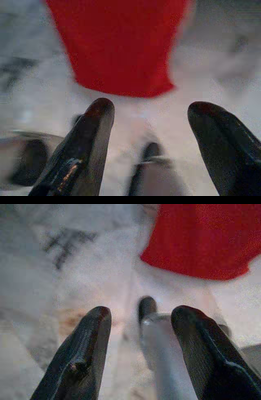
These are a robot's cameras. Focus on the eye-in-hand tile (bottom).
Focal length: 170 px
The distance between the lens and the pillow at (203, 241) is 40.6 cm.
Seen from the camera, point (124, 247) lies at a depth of 60.6 cm.
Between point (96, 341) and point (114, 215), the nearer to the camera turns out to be point (96, 341).
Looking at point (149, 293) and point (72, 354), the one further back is point (149, 293).
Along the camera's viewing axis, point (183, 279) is 60.7 cm out.
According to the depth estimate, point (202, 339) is 6.7 cm from the camera.
